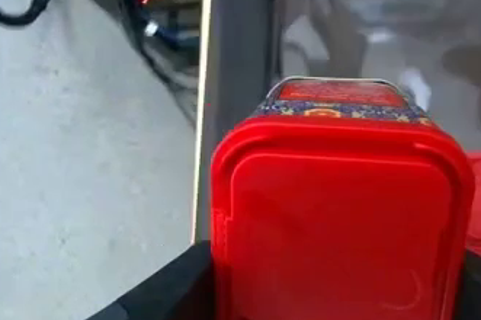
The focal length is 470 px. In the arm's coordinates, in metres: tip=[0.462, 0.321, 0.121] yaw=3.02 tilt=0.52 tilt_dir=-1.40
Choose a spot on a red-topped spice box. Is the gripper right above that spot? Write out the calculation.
Red-topped spice box: pixel (334, 277)
Where the gripper would land: (327, 268)
Gap right in the picture ~ 0.003 m
Gap up in the picture ~ -0.001 m
Picture right, in the arm's axes = (cos(yaw), sin(yaw)) = (cos(3.02), sin(3.02)) = (-0.993, 0.121)
Picture up, in the arm's axes = (-sin(yaw), cos(yaw)) = (-0.121, -0.993)
Move = gap right * picture right + gap up * picture up = 0.003 * (-0.993, 0.121) + (-0.001) * (-0.121, -0.993) = (-0.003, 0.001) m
New position = tip + move = (0.462, 0.321) + (-0.003, 0.001) = (0.459, 0.322) m
Length of the move = sqrt((-0.003)**2 + 0.001**2) = 0.003 m
Lined up (within 0.02 m)? 0.003 < 0.02, so yes
